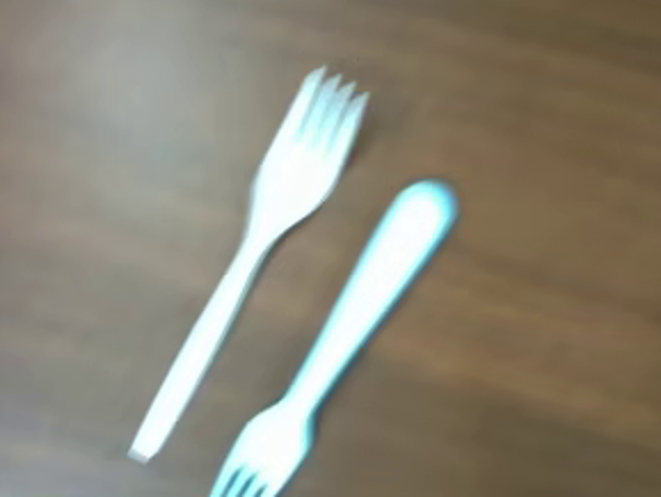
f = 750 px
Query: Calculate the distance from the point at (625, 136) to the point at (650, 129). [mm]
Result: 10mm
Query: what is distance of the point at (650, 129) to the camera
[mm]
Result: 283mm
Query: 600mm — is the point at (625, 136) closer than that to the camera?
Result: Yes
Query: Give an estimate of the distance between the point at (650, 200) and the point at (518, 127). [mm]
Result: 61mm
